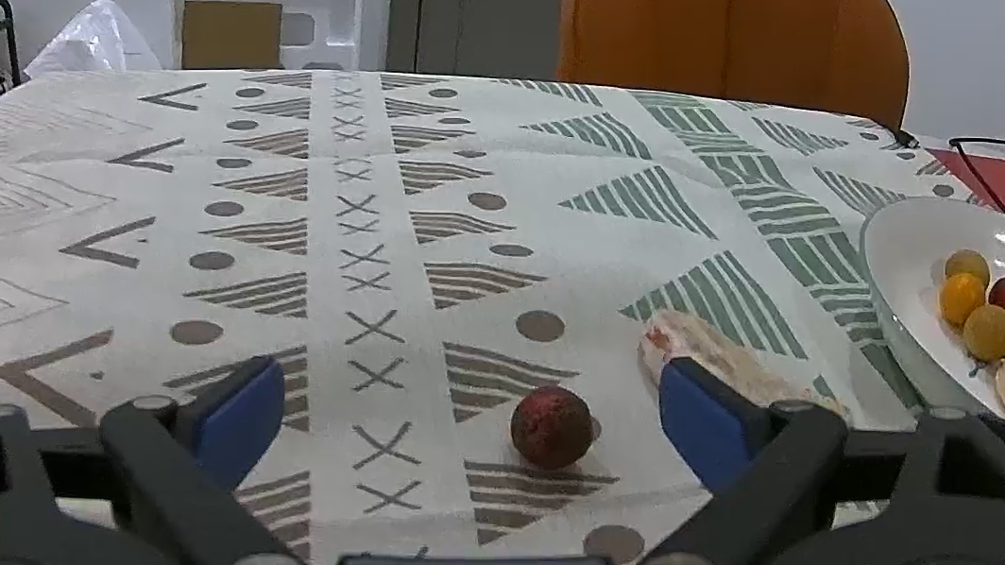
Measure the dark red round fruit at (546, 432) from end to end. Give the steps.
True span: about 2.5 cm
Edges: (523, 456), (580, 399)
Span in the image = sqrt((580 - 523)^2 + (456 - 399)^2) = 81 px
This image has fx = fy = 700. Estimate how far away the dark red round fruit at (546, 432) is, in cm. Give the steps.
Depth = focal length * true span / span in the image = 700 * 2.5 / 81 = 21.6 cm
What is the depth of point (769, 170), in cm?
40.8
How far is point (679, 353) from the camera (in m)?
0.235
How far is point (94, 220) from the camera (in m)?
0.291
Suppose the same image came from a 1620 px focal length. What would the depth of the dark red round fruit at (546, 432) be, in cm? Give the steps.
Depth = focal length * true span / span in the image = 1620 * 2.5 / 81 = 50.0 cm
